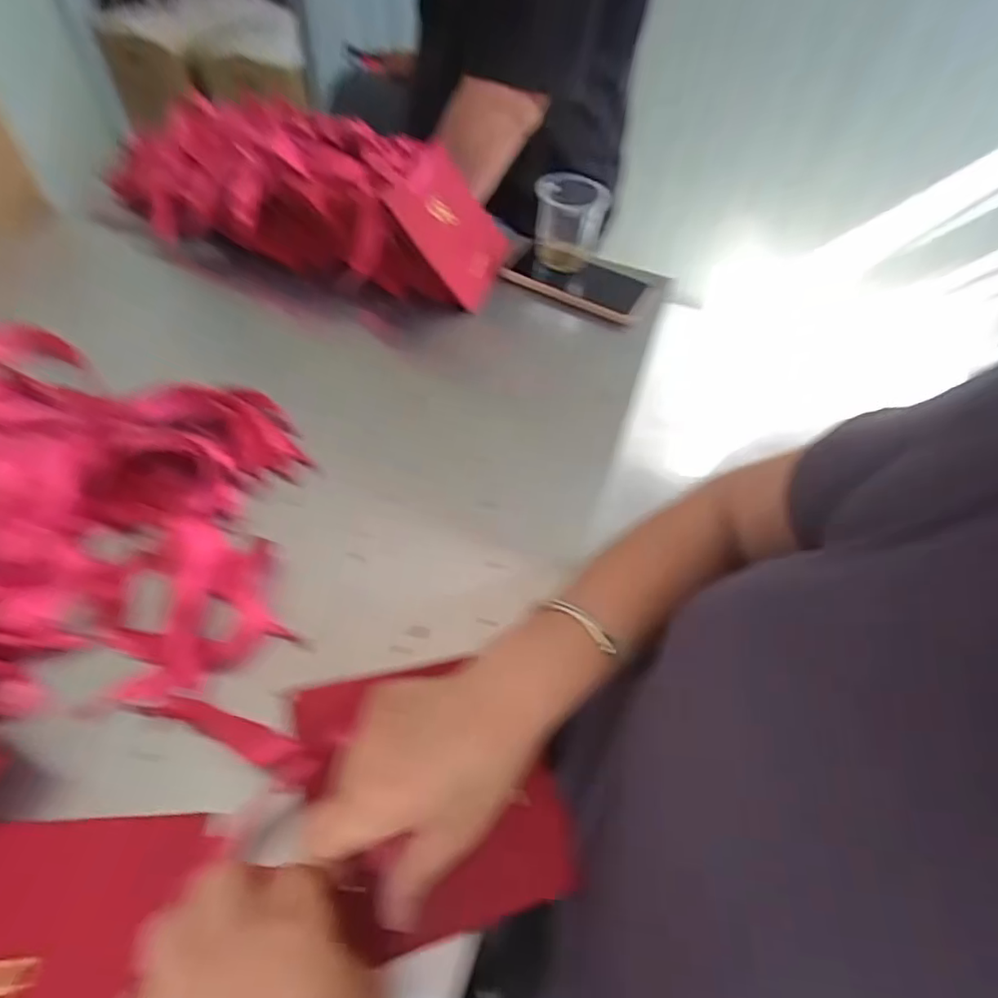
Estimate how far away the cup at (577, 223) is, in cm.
64.2
